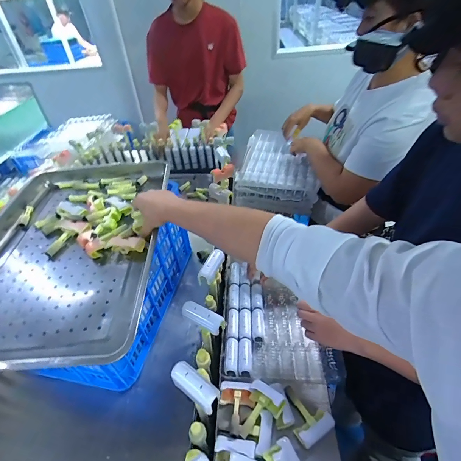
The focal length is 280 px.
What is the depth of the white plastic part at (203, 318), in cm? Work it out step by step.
Edges: (184, 303), (223, 327)
Actual span ≈ 8.1 cm
Apparent span = √((223 - 184)² + (327 - 303)²) = 46 px
Depth = focal length × actual span / apparent span = 280 × 8.1 / 46 = 49.3 cm
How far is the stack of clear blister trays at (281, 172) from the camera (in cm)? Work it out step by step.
Edges: (233, 183), (319, 183)
Actual span ≈ 33.6 cm
Apparent span = 319 - 233 = 86 px
Depth = focal length × actual span / apparent span = 280 × 33.6 / 86 = 109.4 cm
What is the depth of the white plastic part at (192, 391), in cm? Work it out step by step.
Edges: (171, 370), (212, 410)
Actual span ≈ 8.3 cm
Apparent span = √((212 - 171)² + (410 - 370)²) = 57 px
Depth = focal length × actual span / apparent span = 280 × 8.3 / 57 = 40.8 cm
